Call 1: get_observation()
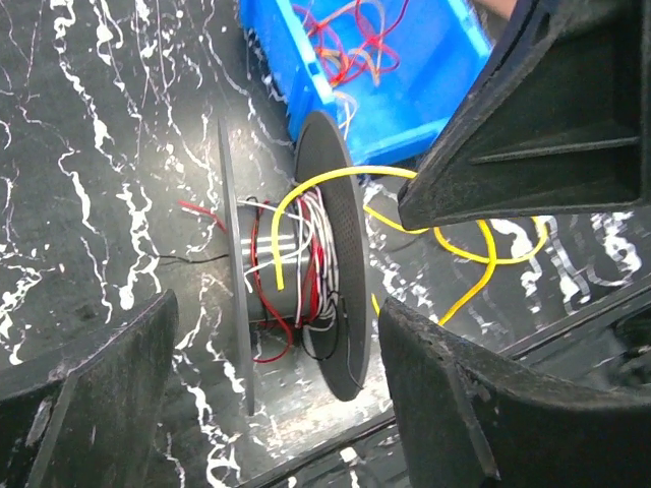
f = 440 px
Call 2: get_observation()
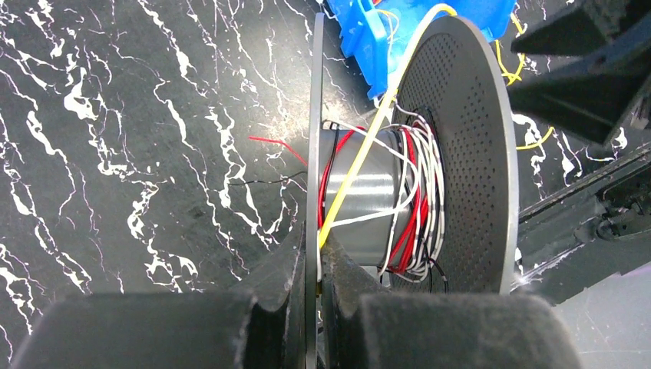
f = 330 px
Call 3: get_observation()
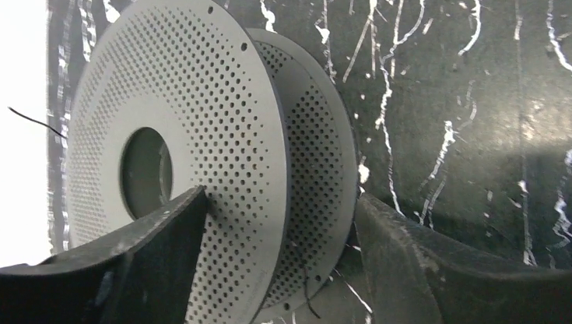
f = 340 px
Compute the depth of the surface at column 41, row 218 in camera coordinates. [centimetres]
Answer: 43.9 centimetres
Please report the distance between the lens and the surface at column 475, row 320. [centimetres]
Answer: 5.9 centimetres
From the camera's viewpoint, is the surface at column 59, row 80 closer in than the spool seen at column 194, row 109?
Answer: No
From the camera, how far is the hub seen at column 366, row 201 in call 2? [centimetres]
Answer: 15.6 centimetres
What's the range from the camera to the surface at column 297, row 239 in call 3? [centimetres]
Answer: 19.7 centimetres
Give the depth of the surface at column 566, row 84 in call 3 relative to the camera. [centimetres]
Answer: 12.9 centimetres
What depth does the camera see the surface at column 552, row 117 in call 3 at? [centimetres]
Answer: 13.2 centimetres
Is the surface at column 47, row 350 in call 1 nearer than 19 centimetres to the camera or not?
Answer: No
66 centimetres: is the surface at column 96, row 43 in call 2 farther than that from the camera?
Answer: No
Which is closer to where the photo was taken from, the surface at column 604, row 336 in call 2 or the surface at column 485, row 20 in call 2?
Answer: The surface at column 485, row 20 in call 2
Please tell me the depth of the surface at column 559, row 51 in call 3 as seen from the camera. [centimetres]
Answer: 13.0 centimetres
